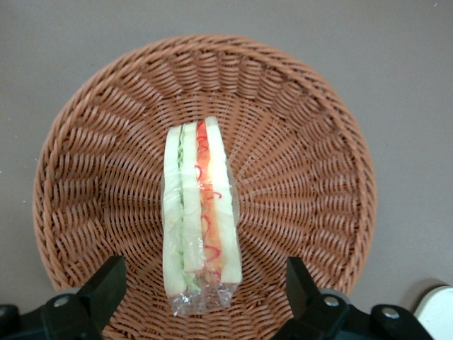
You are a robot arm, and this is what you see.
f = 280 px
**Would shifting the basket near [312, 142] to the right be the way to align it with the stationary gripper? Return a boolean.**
False

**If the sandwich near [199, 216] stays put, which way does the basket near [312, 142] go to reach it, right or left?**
left

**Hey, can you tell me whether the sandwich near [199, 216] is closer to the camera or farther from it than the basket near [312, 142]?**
closer

